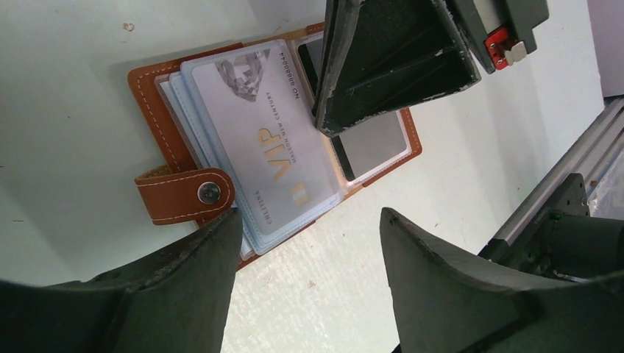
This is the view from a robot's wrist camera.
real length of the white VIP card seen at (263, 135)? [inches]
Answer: 3.7 inches
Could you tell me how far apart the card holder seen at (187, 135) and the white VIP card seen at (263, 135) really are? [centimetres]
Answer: 3.6 centimetres
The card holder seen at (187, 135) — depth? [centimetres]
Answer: 14.1 centimetres
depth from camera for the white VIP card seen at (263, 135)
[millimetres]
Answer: 158 millimetres
